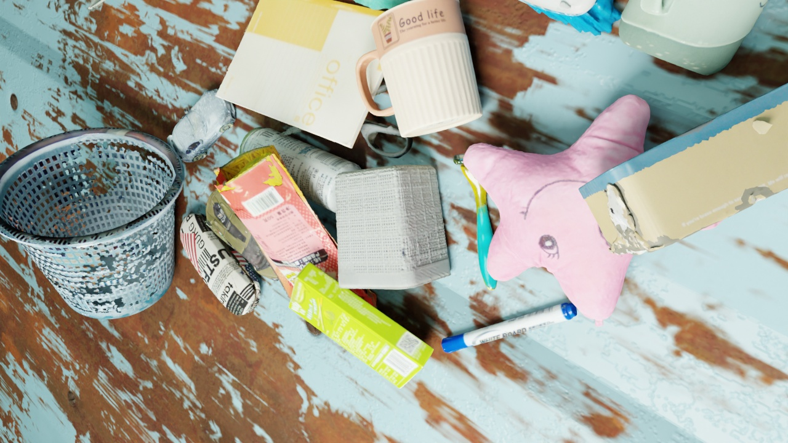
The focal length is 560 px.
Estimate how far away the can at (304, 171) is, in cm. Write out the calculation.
Opposite edges: (240, 145), (336, 200)
Real size ≈ 12.6 cm
Apparent size = √((336 - 240)² + (200 - 145)²) = 111 px
Distance = focal length × real size / apparent size = 560 × 12.6 / 111 = 63.6 cm
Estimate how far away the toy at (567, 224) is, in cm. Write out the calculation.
Opposite edges: (602, 111), (601, 323)
Real size ≈ 17.3 cm
Apparent size = √((602 - 601)² + (323 - 111)²) = 212 px
Distance = focal length × real size / apparent size = 560 × 17.3 / 212 = 45.7 cm
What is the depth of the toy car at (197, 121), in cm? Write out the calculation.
Opposite edges: (232, 103), (182, 159)
Real size ≈ 10.0 cm
Apparent size = √((232 - 182)² + (159 - 103)²) = 75 px
Distance = focal length × real size / apparent size = 560 × 10.0 / 75 = 74.7 cm
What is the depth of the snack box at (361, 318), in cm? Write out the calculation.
Opposite edges: (294, 282), (419, 370)
Real size ≈ 16.2 cm
Apparent size = √((419 - 294)² + (370 - 282)²) = 153 px
Distance = focal length × real size / apparent size = 560 × 16.2 / 153 = 59.3 cm
